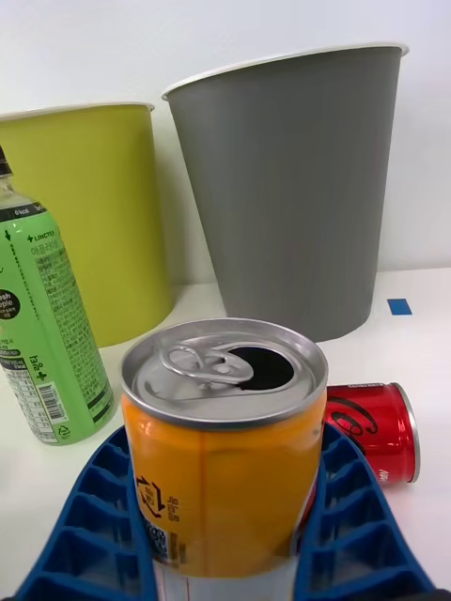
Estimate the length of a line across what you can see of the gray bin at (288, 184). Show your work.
Real size: about 23.0 cm
Edge pixels: (282, 57), (328, 338)
Size in pixels = sqrt((328 - 282)^2 + (338 - 57)^2) = 285 px
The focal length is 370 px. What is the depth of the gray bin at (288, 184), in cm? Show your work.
Distance from the camera = focal length * real size / size in pixels = 370 * 23.0 / 285 = 29.9 cm
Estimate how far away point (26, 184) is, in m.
0.299
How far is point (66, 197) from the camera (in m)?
0.316
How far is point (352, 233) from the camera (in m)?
0.308
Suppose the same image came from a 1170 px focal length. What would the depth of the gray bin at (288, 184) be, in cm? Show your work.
Distance from the camera = focal length * real size / size in pixels = 1170 * 23.0 / 285 = 94.4 cm
